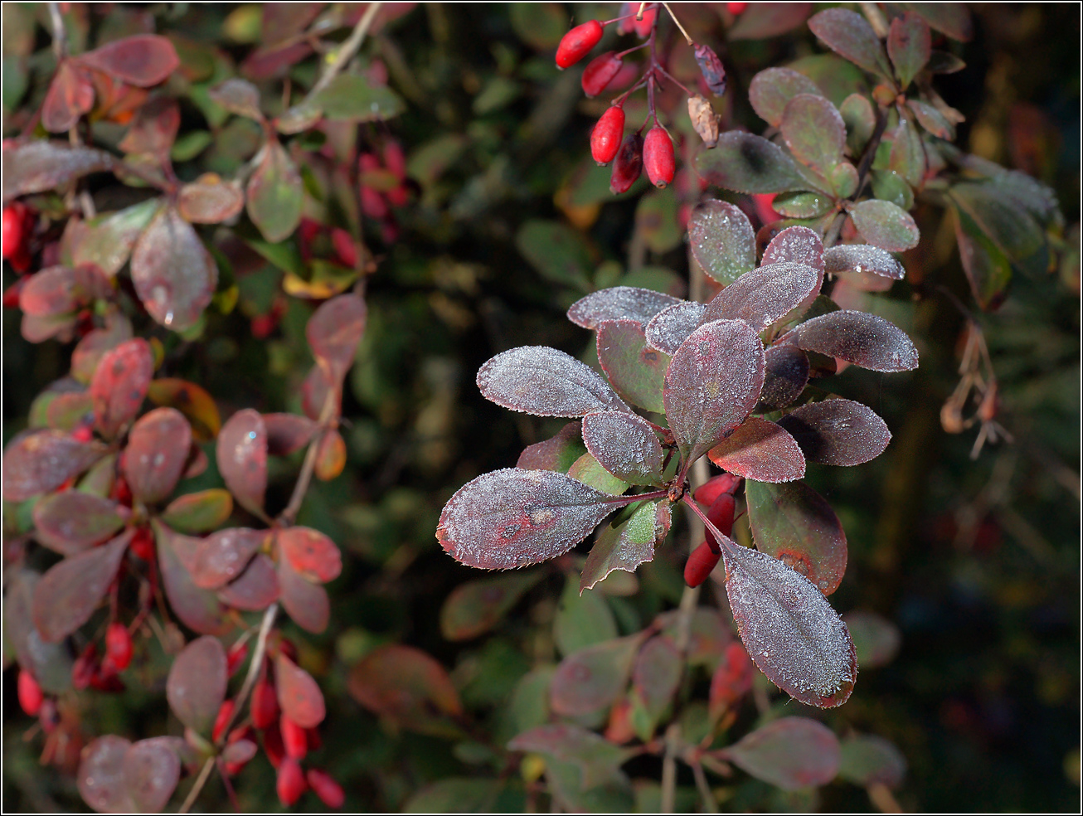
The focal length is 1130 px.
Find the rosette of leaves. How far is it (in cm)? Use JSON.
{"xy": [692, 419], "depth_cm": 18.6}
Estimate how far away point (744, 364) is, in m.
0.182
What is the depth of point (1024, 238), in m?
0.263
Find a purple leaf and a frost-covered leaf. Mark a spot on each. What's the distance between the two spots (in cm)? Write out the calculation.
Purple leaf: pixel (519, 518), depth ≈ 18.4 cm
Frost-covered leaf: pixel (545, 384), depth ≈ 20.0 cm
Difference across the image ≈ 2.3 cm
Depth difference = 20.0 − 18.4 = 1.6 cm
Distance = √(difference across the image² + depth difference²) = √(2.3² + 1.6²) = 2.8 cm
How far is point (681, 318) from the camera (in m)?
0.200
